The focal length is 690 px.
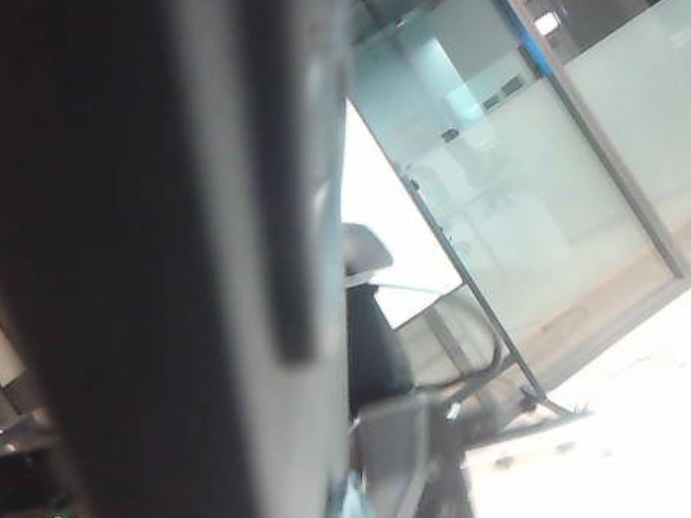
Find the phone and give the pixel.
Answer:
[147, 203]

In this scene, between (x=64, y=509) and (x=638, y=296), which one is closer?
(x=64, y=509)

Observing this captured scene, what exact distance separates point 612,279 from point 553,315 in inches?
12.87

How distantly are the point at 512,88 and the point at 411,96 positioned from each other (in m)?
0.492

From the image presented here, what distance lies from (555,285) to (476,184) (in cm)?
61.0

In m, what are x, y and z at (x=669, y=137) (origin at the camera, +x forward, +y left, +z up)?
(3.221, -1.537, 0.580)

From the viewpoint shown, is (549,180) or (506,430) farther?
(549,180)

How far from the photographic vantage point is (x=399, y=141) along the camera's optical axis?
11.061 feet

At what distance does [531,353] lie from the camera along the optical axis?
3.255 metres

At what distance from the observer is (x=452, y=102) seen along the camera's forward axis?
3326 millimetres

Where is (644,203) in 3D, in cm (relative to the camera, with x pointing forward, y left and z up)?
(320.1, -140.8, 26.0)

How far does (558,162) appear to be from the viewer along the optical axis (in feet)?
10.667

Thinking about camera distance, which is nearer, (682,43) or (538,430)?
(538,430)

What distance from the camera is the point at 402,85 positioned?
3377 millimetres

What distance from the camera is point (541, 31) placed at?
321.7 centimetres

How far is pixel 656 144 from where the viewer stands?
322.4cm

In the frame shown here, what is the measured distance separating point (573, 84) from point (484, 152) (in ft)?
1.731

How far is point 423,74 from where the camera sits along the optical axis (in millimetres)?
3359
